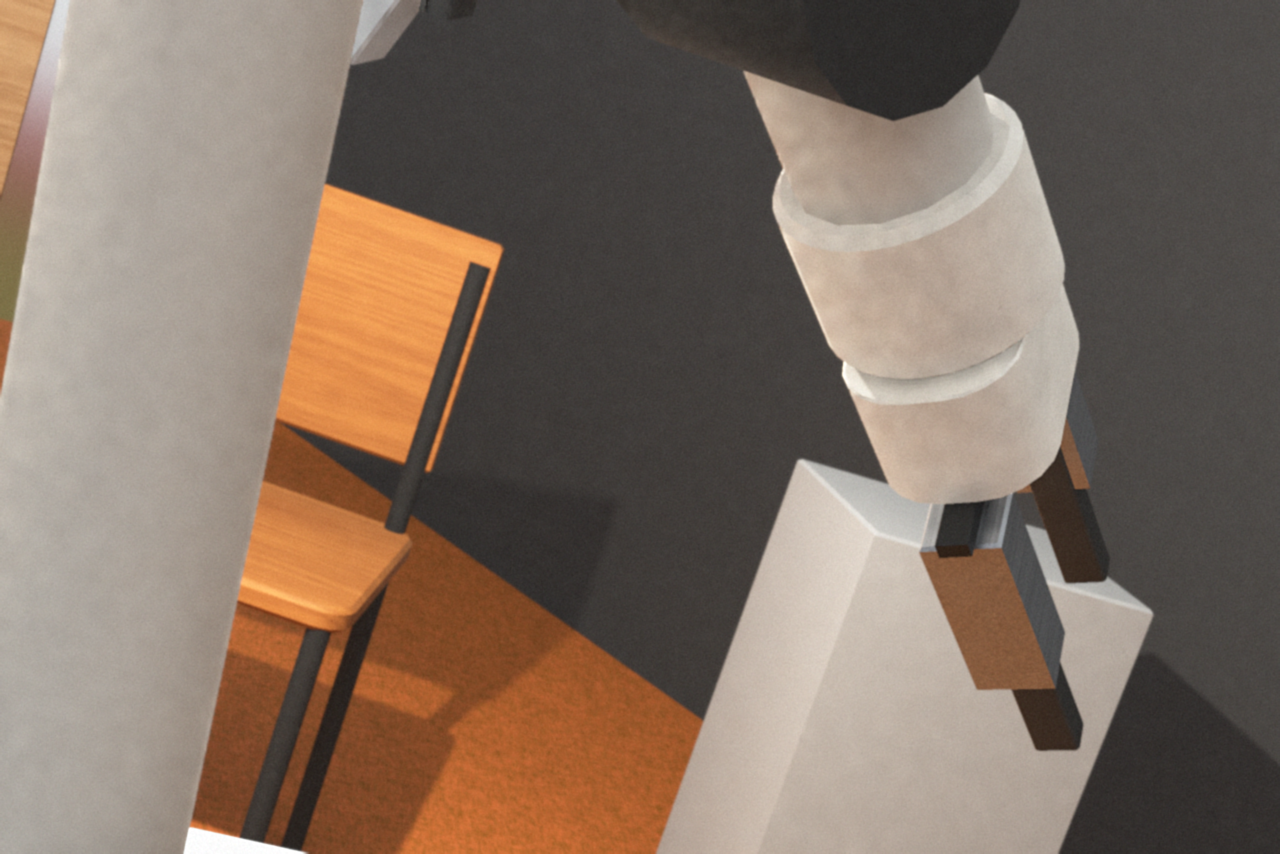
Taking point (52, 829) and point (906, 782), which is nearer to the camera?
point (52, 829)

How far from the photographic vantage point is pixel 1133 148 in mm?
3254

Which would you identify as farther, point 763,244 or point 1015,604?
point 763,244

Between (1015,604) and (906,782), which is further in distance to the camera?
(906,782)

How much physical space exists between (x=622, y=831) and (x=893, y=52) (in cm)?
274.2

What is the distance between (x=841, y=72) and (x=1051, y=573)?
1988 mm

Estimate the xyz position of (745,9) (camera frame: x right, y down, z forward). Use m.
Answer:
(0.025, -0.099, 0.482)

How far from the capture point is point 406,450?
257.9cm

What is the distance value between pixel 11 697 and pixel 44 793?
2.2 centimetres

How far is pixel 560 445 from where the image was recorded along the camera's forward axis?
4.176 meters

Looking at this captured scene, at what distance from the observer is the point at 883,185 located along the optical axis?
1.720ft

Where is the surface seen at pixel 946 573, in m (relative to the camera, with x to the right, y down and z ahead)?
(0.089, 0.042, 0.586)

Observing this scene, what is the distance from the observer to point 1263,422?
3.030 metres

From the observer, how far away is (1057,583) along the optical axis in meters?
2.352

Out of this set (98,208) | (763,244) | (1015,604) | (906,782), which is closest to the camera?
(98,208)

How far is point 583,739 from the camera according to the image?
3474mm

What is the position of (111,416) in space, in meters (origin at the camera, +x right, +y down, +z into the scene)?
(-0.106, -0.002, 0.407)

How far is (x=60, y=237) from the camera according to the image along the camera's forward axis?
404 mm

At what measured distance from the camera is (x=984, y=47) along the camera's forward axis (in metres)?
0.502

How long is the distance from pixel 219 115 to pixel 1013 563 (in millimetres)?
284

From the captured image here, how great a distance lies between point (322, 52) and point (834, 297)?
0.631 ft

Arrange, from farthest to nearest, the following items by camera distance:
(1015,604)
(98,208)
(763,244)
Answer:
(763,244)
(1015,604)
(98,208)

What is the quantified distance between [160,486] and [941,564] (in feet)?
0.831
